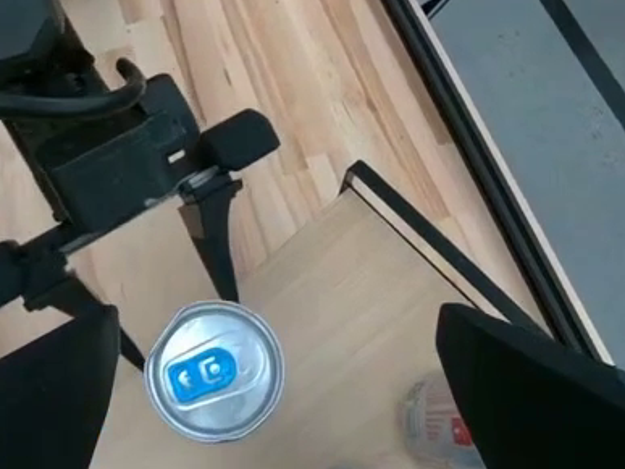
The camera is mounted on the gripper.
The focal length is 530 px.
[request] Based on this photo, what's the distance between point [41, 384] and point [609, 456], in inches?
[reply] My estimate is 2.9 in.
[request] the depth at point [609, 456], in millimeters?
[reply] Its depth is about 70 mm.
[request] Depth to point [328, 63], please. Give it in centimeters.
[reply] I'd say 59.1 cm.
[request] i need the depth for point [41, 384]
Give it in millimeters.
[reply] About 68 mm.
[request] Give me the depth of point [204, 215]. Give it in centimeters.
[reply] Roughly 27.5 cm.
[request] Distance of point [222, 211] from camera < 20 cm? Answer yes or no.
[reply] No.
